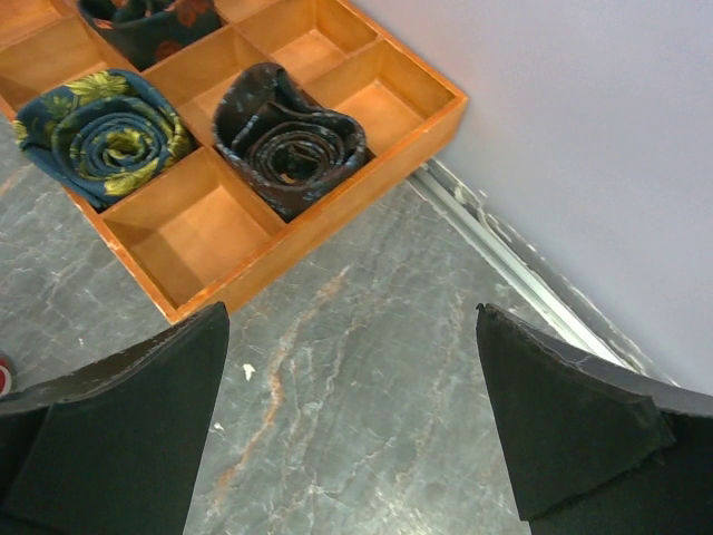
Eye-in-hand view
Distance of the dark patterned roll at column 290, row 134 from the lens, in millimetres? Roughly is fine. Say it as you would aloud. three hundred ten millimetres
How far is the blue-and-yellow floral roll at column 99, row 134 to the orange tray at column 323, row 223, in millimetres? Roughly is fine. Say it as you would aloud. one hundred sixty-nine millimetres
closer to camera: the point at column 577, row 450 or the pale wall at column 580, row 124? the point at column 577, row 450
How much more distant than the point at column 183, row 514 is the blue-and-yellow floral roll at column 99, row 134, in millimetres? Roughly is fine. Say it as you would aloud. one hundred eighty-nine millimetres
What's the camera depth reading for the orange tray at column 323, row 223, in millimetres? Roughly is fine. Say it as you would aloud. two hundred ninety-six millimetres
